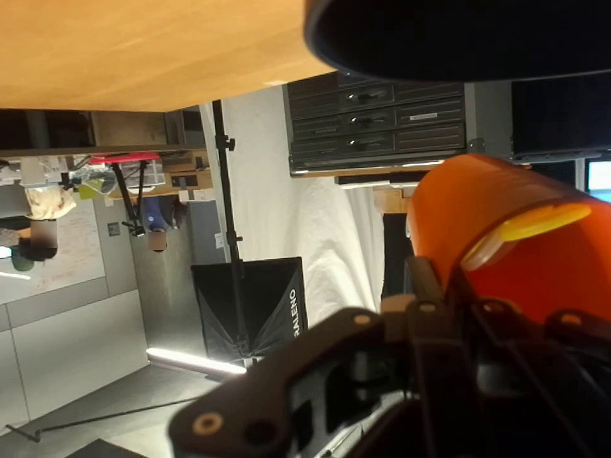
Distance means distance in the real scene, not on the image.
**How far do you reckon the point at (x=80, y=98) is from the point at (x=41, y=177)? Round it. Reply in plain English.**
roughly 76 in

**What is the distance between the camera and the point at (x=294, y=395)? Round it. Reply in plain English.**
Around 4 in.

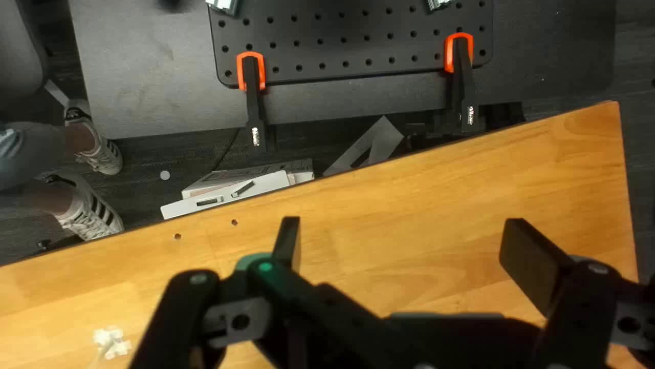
**How far do you reckon the point at (x=191, y=161) is from the perforated plate seen at (x=353, y=41)? Round it. Reply in plain English.**
roughly 37 in

**What is the distance between the camera and the perforated plate seen at (x=353, y=41)? Round it. Reply in plain English.**
Around 16 in.

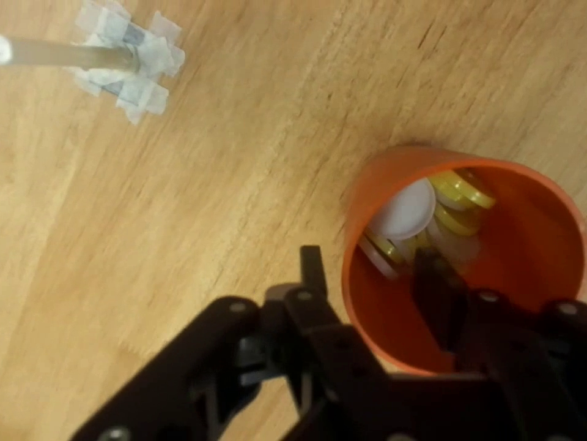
**How far do you reckon the coins seen at (x=411, y=211) is from the point at (x=297, y=124)? Round it. Reply in plain English.**
roughly 3 in

**What is the distance between the camera and the coins seen at (x=411, y=211)? Round it. Reply in plain English.**
Around 7 in.

